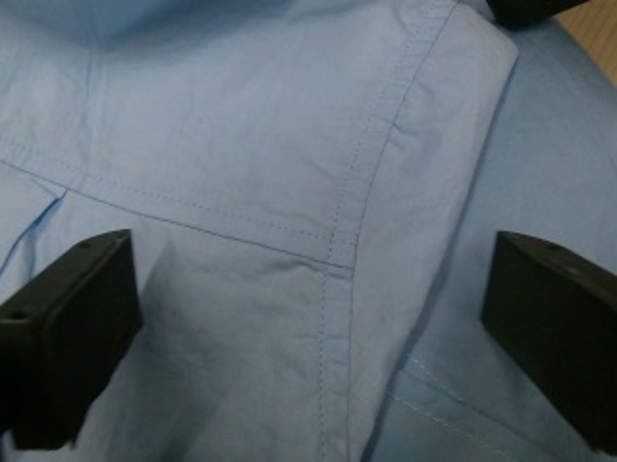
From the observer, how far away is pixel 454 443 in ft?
0.300

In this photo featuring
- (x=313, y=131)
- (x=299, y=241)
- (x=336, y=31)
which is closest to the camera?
(x=299, y=241)

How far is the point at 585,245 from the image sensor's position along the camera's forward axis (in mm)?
108

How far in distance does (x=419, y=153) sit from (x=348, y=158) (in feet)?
0.077

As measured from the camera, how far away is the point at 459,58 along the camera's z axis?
132 millimetres

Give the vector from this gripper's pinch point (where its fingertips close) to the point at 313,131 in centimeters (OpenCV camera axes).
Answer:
(0.1, -3.5, 0.6)

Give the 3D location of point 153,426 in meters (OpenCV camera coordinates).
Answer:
(-0.032, 0.040, 0.083)

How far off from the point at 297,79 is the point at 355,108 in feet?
0.068

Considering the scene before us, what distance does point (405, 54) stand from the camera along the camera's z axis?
0.134m

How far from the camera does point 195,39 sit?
141 millimetres

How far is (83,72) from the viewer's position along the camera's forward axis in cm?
13.9

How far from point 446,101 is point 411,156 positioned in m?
0.021

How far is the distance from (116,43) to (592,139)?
159 millimetres

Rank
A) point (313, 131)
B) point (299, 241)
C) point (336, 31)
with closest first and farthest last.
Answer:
point (299, 241) → point (313, 131) → point (336, 31)

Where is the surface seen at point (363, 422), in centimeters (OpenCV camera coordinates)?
(1.2, 4.2, 9.2)

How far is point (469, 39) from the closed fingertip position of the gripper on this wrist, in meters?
0.086

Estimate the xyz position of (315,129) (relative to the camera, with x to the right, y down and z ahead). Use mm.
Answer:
(2, -29, 119)

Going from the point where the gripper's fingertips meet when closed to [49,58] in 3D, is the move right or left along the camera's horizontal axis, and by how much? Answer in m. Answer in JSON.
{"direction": "left", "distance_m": 0.093}

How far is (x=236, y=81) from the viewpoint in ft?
0.419

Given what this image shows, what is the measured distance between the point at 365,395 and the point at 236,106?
8.7 centimetres

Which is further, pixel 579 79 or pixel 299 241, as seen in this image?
pixel 579 79

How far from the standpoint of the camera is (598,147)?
130 millimetres

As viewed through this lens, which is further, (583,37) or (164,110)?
(583,37)

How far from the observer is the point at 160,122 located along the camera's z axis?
12.2 cm

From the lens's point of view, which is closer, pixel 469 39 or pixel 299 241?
pixel 299 241
